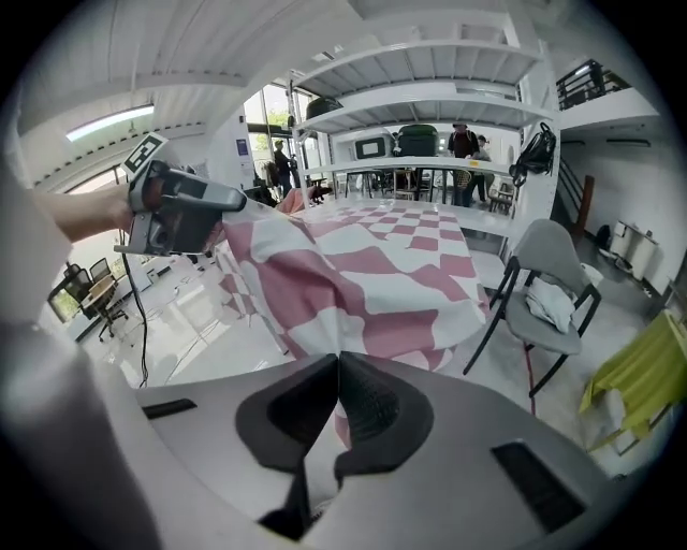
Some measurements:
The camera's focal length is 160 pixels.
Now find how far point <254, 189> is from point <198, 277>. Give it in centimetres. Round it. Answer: About 289 centimetres, straight-line.
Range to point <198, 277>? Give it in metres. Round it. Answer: It's about 2.12 metres away.
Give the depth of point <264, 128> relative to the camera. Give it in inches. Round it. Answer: Maybe 148 inches.
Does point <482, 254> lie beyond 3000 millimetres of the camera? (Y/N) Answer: N
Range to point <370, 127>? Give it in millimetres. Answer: Its depth is about 1331 millimetres.
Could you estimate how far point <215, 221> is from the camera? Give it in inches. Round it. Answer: Estimated at 6 inches.
